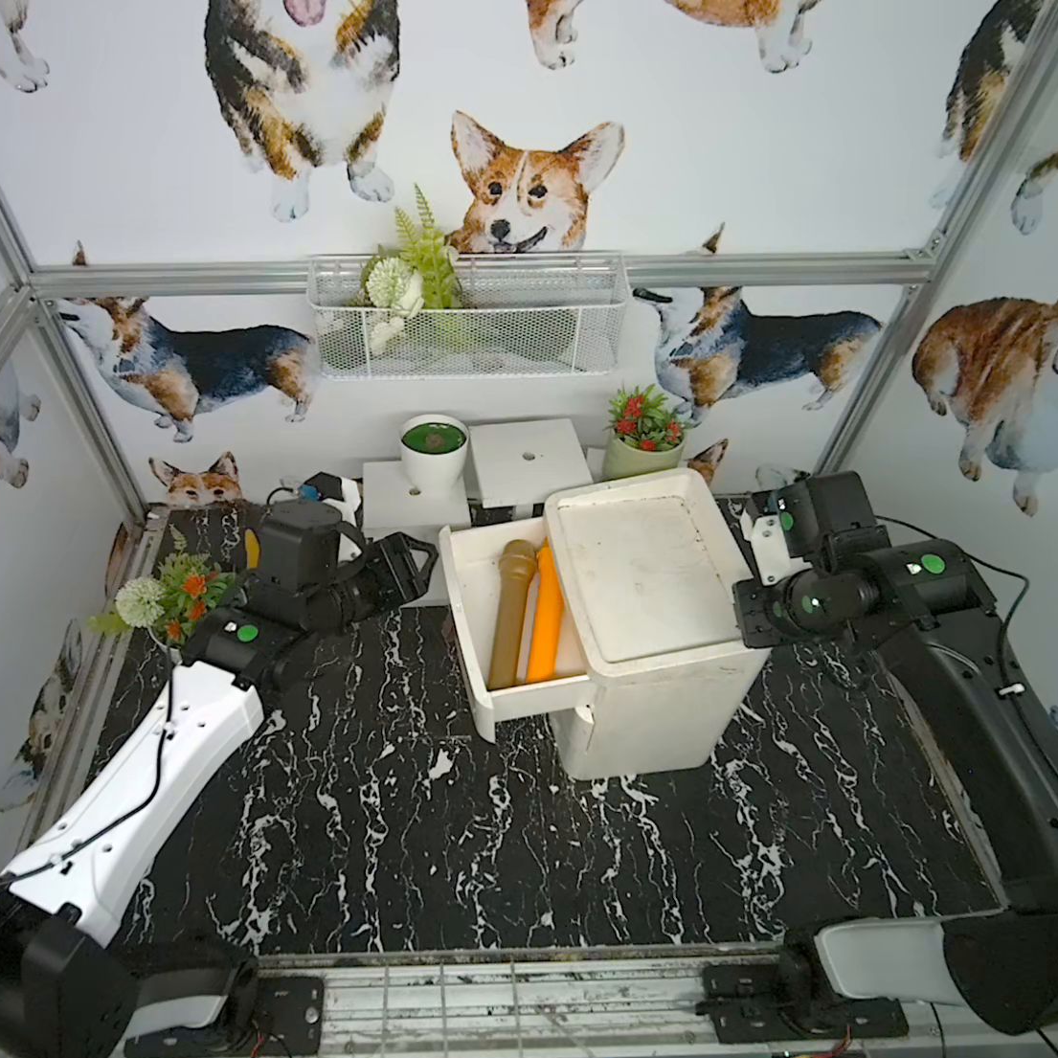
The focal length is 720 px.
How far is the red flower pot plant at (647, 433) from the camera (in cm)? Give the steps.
Opposite edges: (607, 433), (687, 433)
True size ≈ 10.8 cm
Apparent size = 687 − 607 = 80 px
Distance = focal length × true size / apparent size = 720 × 10.8 / 80 = 97.2 cm
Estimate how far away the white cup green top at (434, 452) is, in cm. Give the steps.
Opposite edges: (434, 412), (434, 492)
True size ≈ 12.0 cm
Apparent size = 492 − 412 = 80 px
Distance = focal length × true size / apparent size = 720 × 12.0 / 80 = 108.0 cm
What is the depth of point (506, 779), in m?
0.925
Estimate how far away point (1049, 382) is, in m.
0.804
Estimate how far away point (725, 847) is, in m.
0.866
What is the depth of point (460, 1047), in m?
0.742
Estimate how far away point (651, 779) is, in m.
0.922
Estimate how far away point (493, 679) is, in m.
0.814
